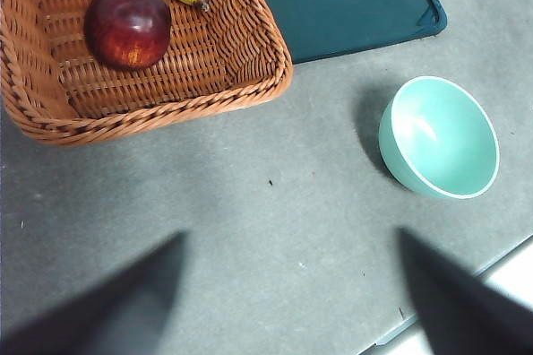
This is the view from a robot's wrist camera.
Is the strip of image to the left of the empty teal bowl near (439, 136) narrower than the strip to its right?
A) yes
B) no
B

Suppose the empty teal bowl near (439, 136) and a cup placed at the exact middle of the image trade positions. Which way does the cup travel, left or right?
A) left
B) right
B

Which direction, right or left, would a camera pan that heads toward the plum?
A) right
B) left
B

